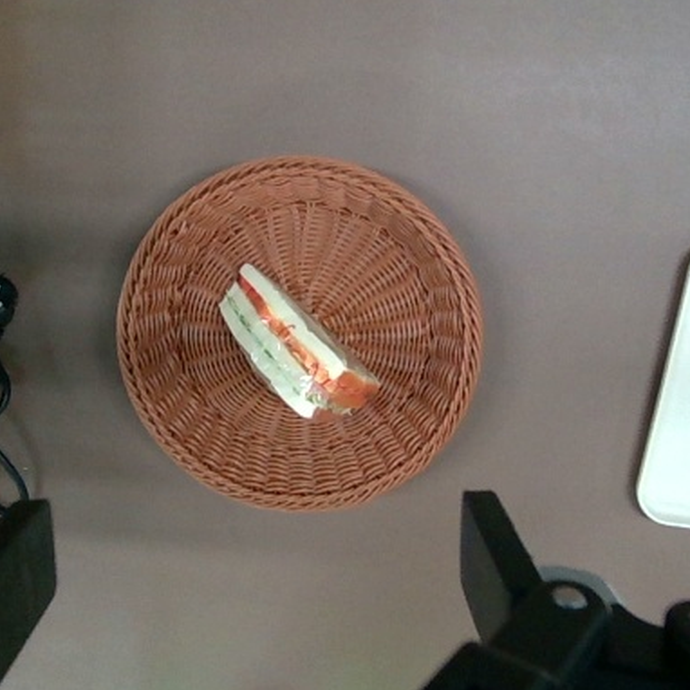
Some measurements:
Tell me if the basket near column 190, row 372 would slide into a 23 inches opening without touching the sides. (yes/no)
Yes.
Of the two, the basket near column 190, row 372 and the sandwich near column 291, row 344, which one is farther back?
basket
